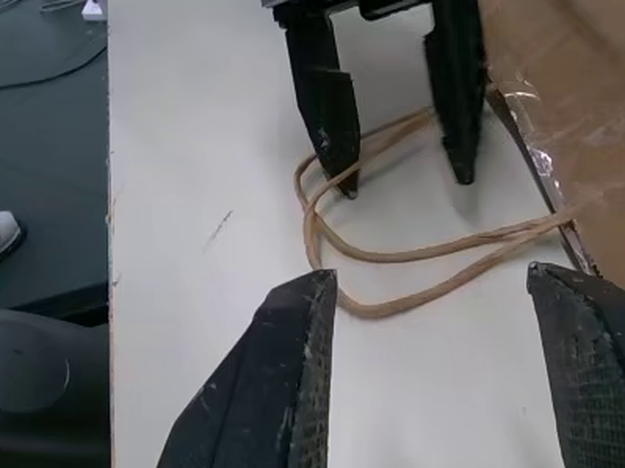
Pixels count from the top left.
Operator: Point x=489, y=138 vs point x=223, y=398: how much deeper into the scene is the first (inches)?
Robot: ~7.0 in
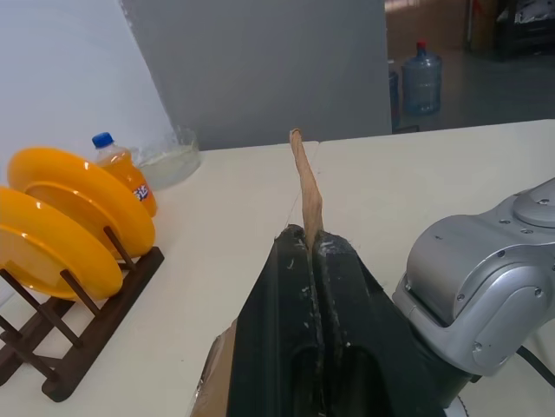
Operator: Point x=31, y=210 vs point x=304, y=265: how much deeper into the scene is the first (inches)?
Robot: ~9.3 in
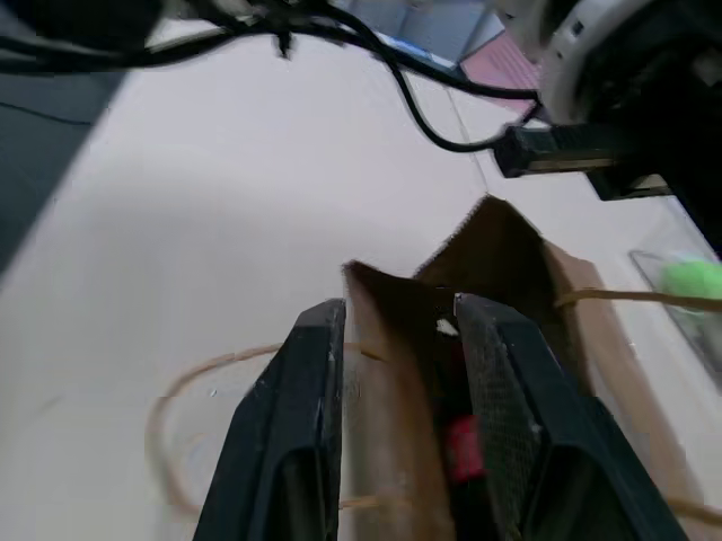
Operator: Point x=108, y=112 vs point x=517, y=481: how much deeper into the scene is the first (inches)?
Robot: ~11.2 in
